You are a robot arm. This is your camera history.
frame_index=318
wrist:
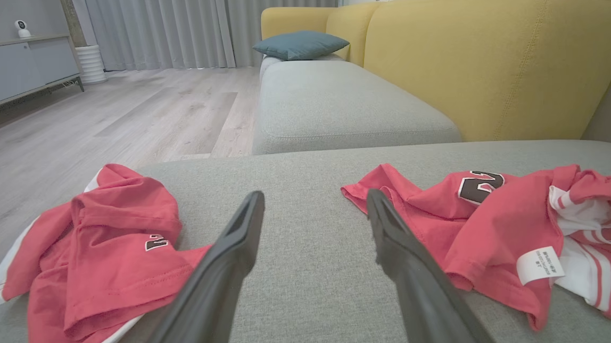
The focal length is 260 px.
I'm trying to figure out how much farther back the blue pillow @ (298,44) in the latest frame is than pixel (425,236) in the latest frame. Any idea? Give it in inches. 54
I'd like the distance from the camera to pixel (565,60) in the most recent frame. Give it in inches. 22
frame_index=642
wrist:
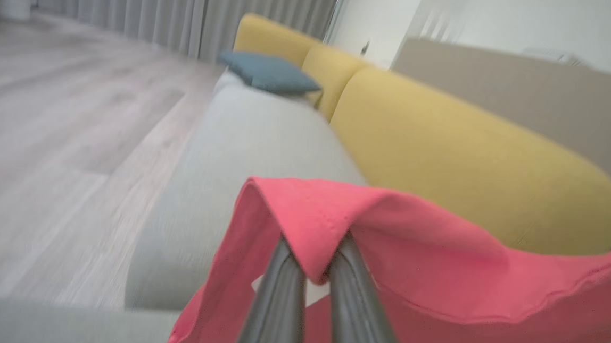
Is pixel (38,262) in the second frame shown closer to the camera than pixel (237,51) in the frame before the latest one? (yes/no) yes
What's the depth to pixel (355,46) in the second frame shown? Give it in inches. 89
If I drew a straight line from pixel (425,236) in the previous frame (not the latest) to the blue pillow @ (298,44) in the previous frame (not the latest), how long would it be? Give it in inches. 64
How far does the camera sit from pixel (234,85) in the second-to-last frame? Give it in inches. 102
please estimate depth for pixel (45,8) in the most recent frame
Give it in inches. 106
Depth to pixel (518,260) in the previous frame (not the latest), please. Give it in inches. 9
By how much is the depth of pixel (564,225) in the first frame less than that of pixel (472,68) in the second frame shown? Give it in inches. 30
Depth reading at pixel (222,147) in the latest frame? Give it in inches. 27
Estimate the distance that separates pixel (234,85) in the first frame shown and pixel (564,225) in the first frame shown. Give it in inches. 106
